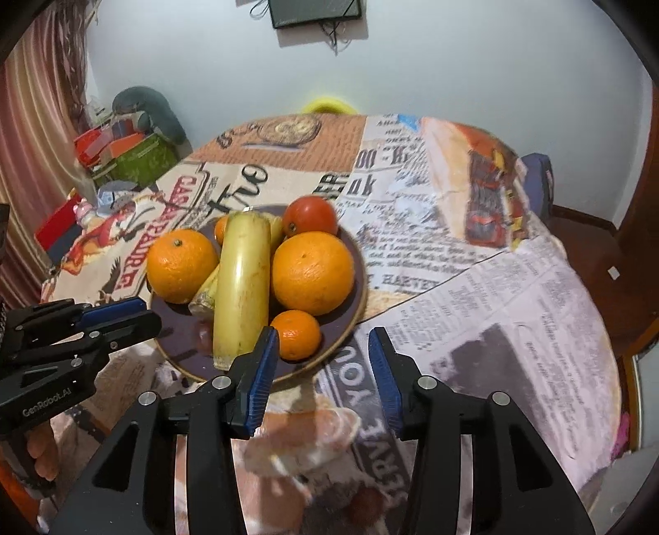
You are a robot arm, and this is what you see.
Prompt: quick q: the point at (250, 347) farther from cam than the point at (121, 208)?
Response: no

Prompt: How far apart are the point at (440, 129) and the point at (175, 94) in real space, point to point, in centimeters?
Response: about 148.6 centimeters

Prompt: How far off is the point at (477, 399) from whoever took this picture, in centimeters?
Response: about 6.9 centimeters

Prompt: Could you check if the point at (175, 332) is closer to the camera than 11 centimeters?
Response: no

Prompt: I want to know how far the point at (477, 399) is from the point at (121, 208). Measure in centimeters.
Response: about 49.3 centimeters

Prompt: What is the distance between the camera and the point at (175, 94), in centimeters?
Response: about 103.6 centimeters

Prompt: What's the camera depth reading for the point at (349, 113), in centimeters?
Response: about 105.1 centimeters

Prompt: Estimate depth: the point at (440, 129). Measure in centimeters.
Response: about 37.9 centimeters

